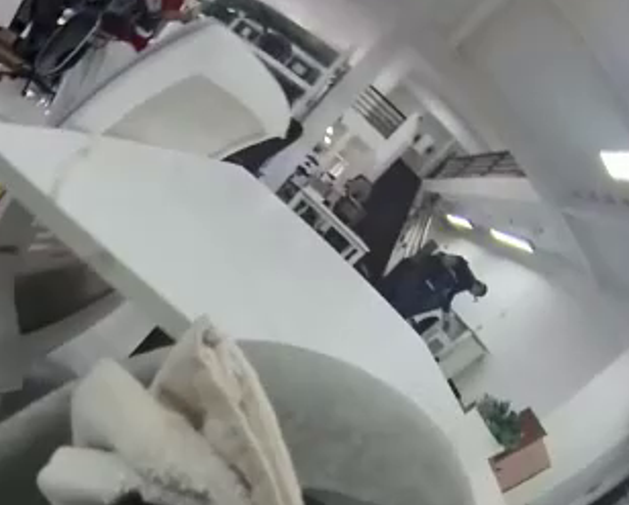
how much farther is point (382, 97) compared to point (356, 344)
A rough figure will do.
8184 mm
Point (291, 60) vs point (233, 66): is the first one farther from the camera? Reply YES or NO.
YES
Say whether point (97, 332) sits closer to the lens than point (391, 324) does. Reply YES or NO.
NO
Estimate depth: point (162, 72). A rough figure will do.
221 mm
How much distance lies between point (391, 324) and point (162, 72), point to point? A rough figure will do.
578 mm
